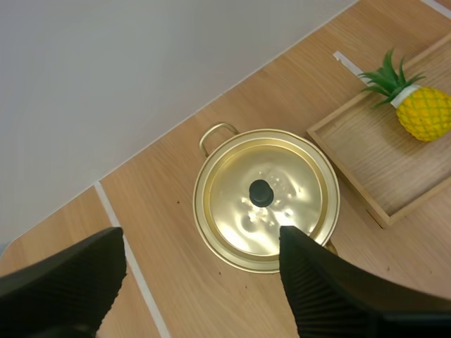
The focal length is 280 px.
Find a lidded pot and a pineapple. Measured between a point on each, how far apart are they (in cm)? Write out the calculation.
Lidded pot: at (266, 197), depth ≈ 29.6 cm
Pineapple: at (423, 113), depth ≈ 31.9 cm
Gap in the image plane ≈ 21.1 cm
Depth gap = 31.9 − 29.6 = 2.3 cm
Straight-line distance = √(gap in the image plane² + depth gap²) = √(21.1² + 2.3²) = 21.2 cm
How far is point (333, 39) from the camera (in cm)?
44.9
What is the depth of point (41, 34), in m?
0.24
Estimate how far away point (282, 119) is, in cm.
42.6
